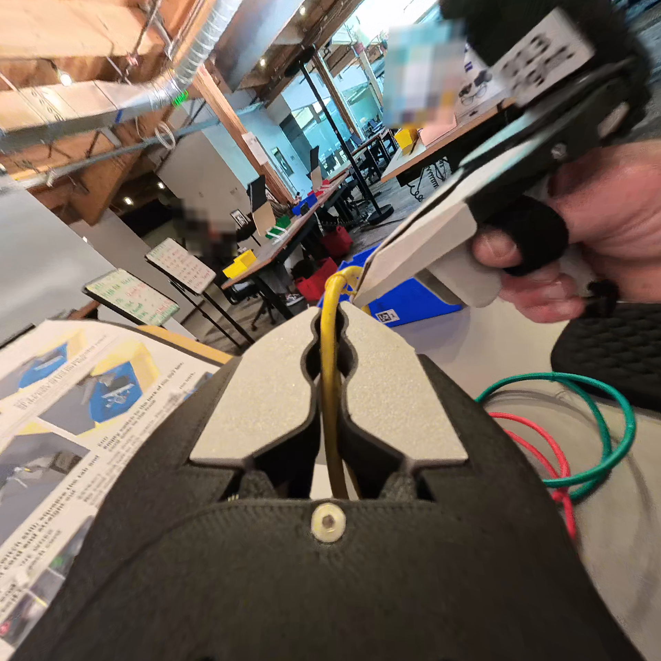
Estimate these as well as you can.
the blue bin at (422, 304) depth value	506 mm
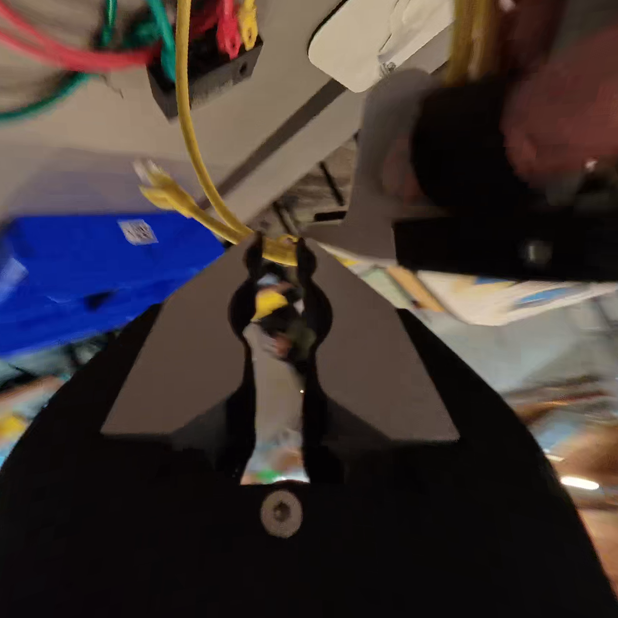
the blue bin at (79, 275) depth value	356 mm
